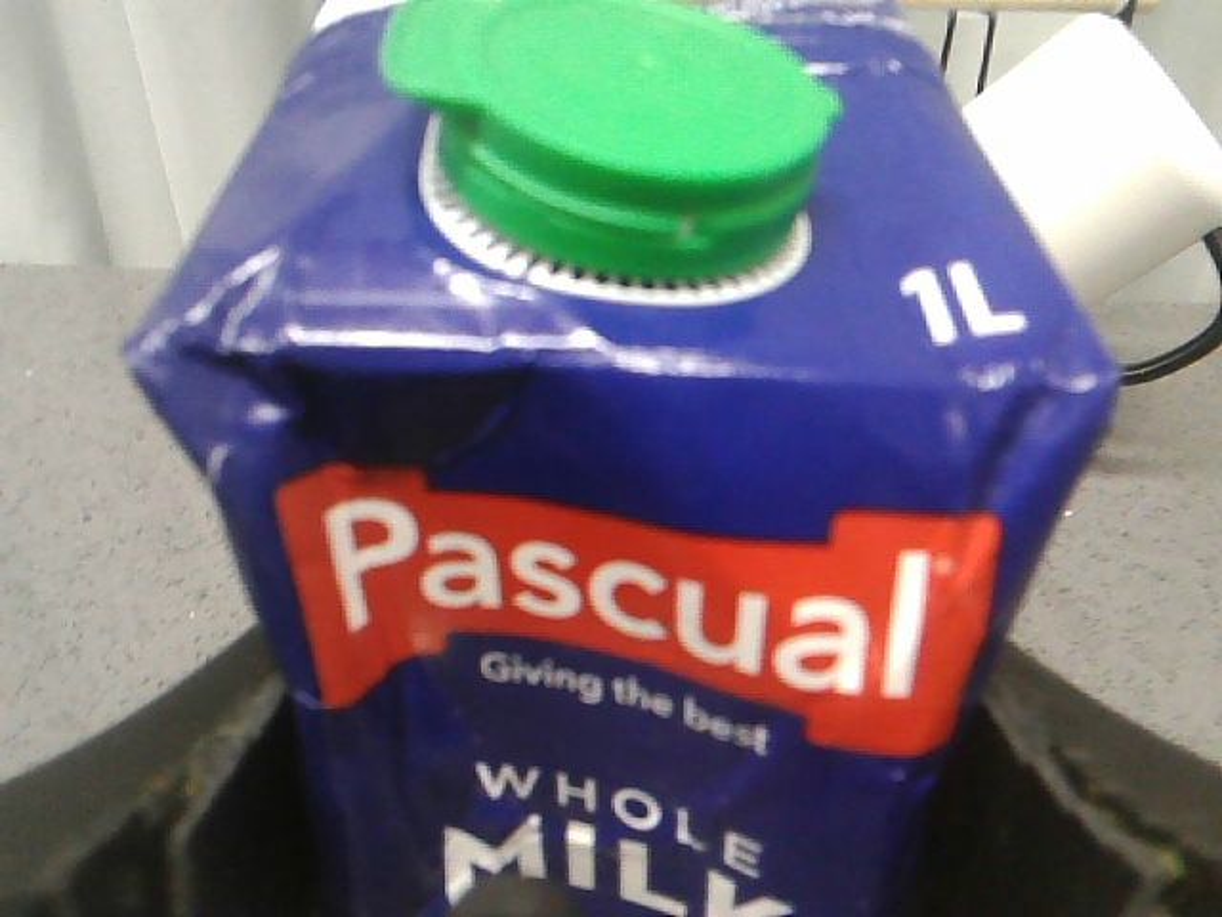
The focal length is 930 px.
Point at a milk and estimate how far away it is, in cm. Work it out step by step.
Location: (631, 478)
Edge pixels: (191, 458), (1089, 458)
Apparent size = 1089 - 191 = 898 px
True size: about 5.7 cm
Distance = focal length * true size / apparent size = 930 * 5.7 / 898 = 5.9 cm
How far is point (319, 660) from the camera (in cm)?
7.1
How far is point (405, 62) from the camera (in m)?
0.07
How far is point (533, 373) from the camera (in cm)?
5.7
